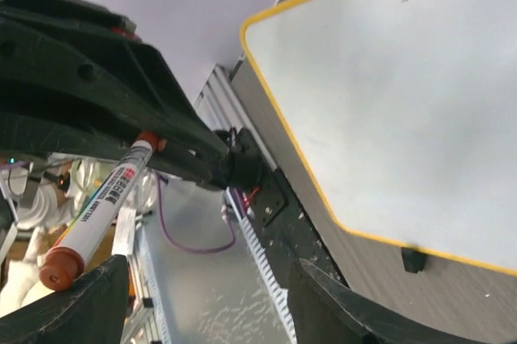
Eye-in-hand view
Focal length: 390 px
Query: With x growing to the right, is centre_x minus the whiteboard at (434, 90)'s x less than zero?
Options: yes | no
Result: yes
Query: If the white plastic marker at (72, 252) is the target, which direction of camera turn would correct the aim, left or right?
Options: right | left
Result: left
Query: On a centred gripper, which side is a bumper pad against the whiteboard at (434, 90) least needed, left or right?
Options: left | right
Result: left
